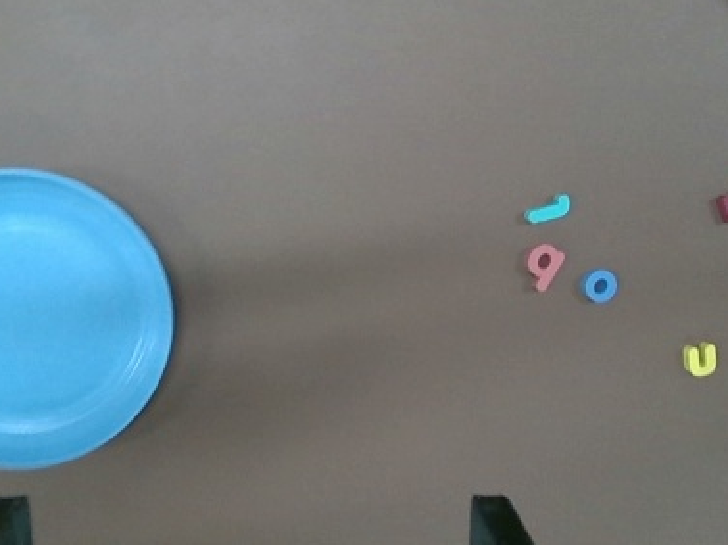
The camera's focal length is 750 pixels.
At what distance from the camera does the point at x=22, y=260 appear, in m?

About 0.470 m.

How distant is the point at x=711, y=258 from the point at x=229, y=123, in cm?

Roughly 38.4 cm.

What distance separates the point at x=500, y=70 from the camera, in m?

Depth: 0.531 m.

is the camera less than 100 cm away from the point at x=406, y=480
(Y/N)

Y

